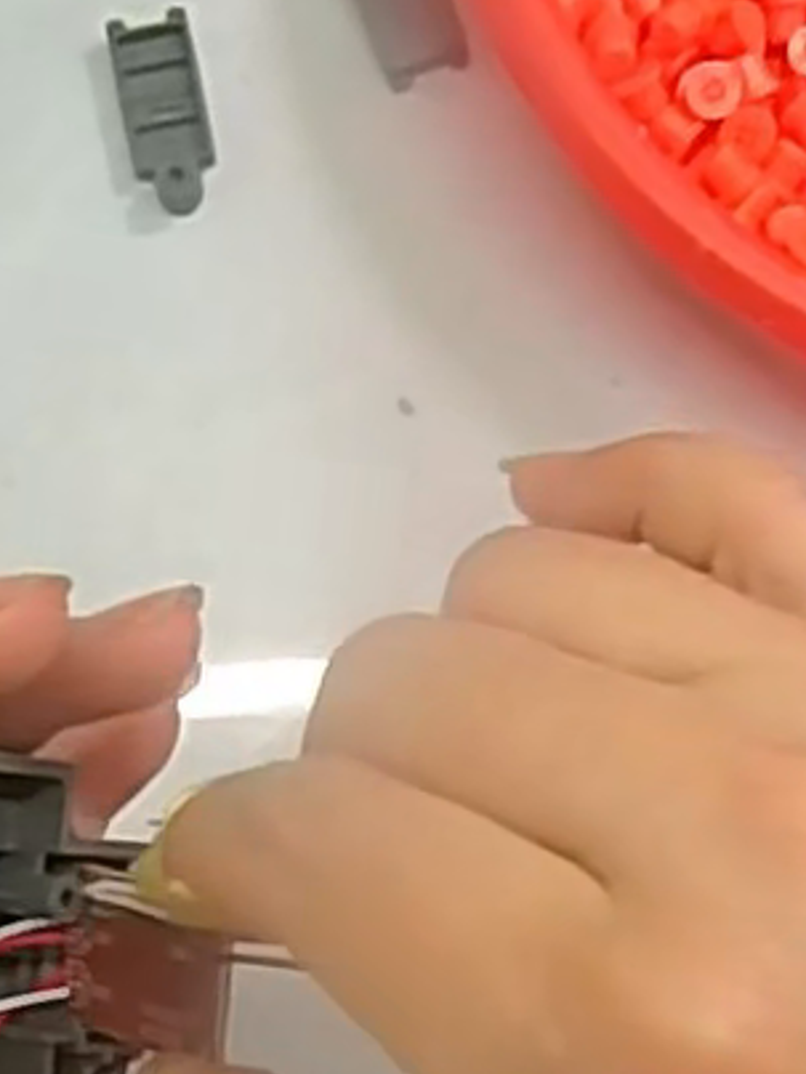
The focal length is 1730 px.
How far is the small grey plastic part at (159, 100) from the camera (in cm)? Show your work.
Endpoints: (146, 23), (184, 217)
True span ≈ 3.6 cm
Apparent span = √((184 − 146)² + (217 − 23)²) = 198 px
Distance = focal length × true span / apparent span = 1730 × 3.6 / 198 = 31.5 cm
